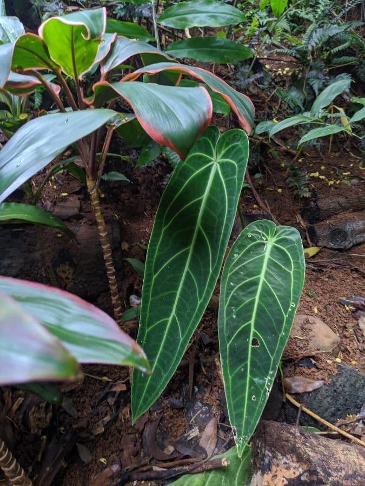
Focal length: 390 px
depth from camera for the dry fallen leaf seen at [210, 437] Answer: ~73.4 cm
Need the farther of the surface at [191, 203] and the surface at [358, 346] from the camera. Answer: the surface at [358, 346]
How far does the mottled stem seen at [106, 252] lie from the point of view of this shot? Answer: ~73.0 cm
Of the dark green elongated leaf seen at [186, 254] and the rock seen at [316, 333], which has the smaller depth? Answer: the dark green elongated leaf
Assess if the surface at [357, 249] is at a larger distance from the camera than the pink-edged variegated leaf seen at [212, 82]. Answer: yes
